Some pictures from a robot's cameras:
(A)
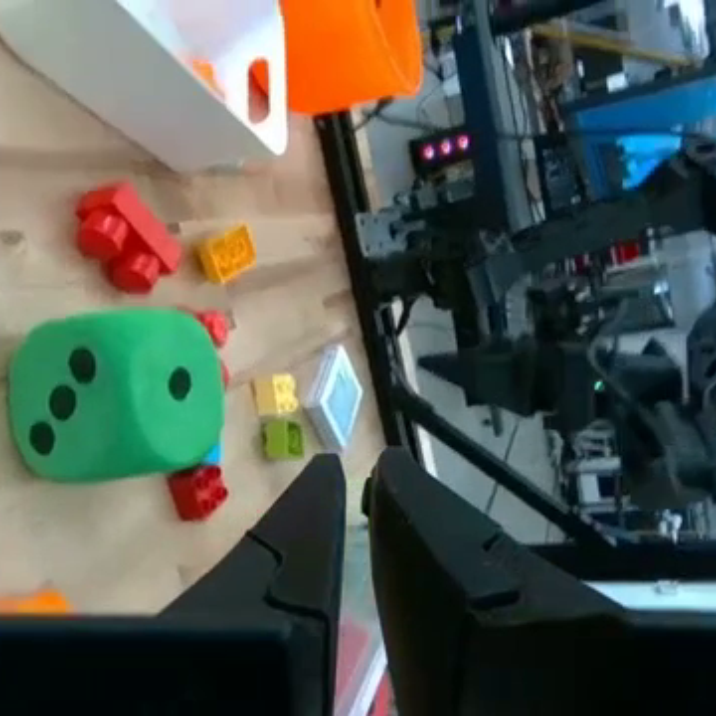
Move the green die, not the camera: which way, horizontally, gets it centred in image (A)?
right

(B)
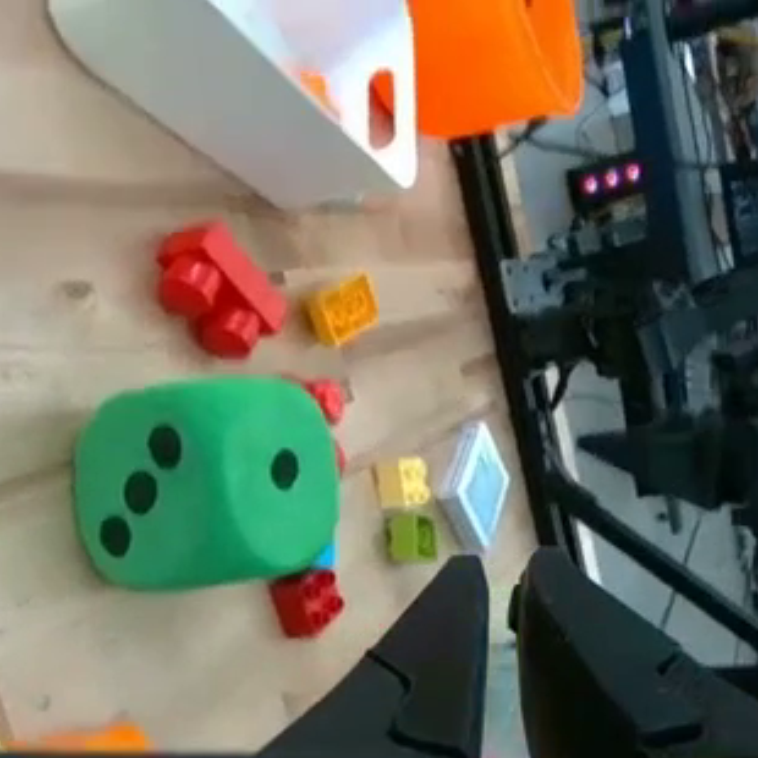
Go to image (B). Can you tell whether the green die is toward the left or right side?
left

